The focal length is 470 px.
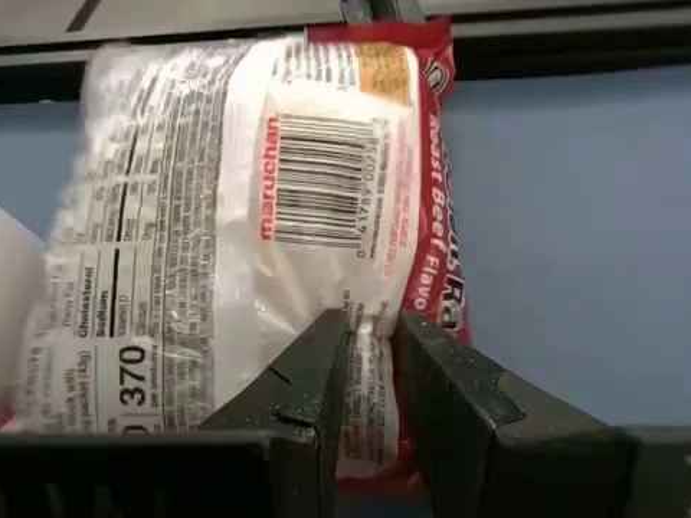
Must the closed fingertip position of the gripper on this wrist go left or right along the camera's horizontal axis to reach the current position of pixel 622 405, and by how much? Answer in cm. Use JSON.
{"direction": "right", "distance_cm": 6.3}

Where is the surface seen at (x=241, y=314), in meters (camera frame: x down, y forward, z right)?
(0.013, 0.108, -0.024)

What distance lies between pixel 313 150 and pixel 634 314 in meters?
0.100

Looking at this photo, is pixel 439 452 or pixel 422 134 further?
pixel 422 134

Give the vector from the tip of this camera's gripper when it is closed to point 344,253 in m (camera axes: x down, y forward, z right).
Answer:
(-0.019, 0.005, -0.009)

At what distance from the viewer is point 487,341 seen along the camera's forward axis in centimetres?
13.6

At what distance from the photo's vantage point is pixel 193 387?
0.346 ft

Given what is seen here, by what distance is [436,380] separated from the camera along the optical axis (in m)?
0.079

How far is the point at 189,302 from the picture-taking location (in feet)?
0.359

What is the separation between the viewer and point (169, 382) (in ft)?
0.349

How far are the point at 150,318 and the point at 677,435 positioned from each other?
101mm

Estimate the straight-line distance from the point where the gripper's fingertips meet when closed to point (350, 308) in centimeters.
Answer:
1.0

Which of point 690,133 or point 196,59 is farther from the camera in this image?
point 690,133

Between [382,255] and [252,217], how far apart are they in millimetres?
33

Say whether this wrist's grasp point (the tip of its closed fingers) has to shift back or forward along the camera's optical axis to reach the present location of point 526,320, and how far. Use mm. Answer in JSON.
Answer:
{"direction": "forward", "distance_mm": 28}

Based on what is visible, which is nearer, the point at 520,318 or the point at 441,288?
the point at 441,288

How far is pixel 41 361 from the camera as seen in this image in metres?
0.110

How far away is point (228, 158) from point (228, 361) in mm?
50

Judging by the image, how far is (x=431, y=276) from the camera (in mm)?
117

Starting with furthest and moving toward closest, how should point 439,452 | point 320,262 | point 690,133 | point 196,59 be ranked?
point 690,133
point 196,59
point 320,262
point 439,452

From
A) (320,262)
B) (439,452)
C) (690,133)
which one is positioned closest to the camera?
(439,452)

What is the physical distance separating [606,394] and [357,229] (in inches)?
3.08

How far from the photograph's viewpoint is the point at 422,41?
14.5 cm

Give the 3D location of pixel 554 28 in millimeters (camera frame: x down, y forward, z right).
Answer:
(-84, 172, 76)

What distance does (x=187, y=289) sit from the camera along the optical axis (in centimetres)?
11.0

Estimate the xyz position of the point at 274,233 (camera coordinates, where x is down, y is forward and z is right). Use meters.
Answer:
(-0.006, 0.114, -0.017)

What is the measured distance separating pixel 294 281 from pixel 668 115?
146mm
